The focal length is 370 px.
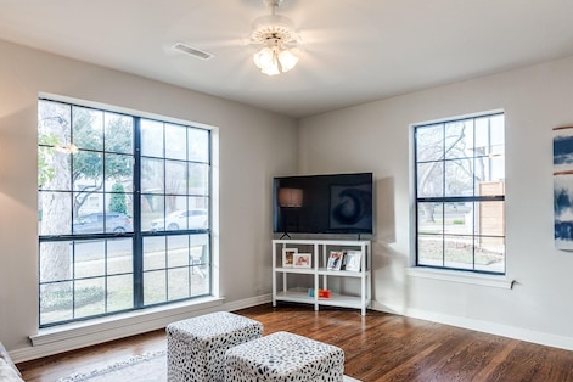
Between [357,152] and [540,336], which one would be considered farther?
[357,152]

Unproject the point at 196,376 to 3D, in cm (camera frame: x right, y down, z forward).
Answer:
(-53, 109, 211)

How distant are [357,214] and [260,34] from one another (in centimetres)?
254

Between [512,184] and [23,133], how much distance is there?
4.26 metres

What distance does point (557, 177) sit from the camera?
3.26 m

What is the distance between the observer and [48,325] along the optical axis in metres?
3.09

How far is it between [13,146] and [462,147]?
4130mm

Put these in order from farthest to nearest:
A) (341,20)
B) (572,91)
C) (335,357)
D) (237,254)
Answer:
1. (237,254)
2. (572,91)
3. (341,20)
4. (335,357)

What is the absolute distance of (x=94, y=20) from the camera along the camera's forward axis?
260cm

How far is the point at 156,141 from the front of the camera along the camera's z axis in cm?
392

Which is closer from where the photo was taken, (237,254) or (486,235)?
(486,235)

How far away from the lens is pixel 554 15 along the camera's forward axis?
2.62 metres

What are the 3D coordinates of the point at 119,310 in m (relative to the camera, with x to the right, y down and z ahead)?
(-1.63, 1.18, 3.54)

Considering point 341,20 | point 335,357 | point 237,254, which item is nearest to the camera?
point 335,357

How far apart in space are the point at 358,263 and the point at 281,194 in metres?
1.29

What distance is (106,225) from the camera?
138 inches

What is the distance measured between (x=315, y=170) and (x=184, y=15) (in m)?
2.91

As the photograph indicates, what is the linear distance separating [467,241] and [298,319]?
1963mm

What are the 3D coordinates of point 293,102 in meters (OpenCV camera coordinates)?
(0.08, -1.06, 4.59)

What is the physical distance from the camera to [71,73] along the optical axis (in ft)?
10.6

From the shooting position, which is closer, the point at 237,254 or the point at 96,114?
the point at 96,114

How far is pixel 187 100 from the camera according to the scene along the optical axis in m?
4.06

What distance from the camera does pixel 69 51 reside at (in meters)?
3.10
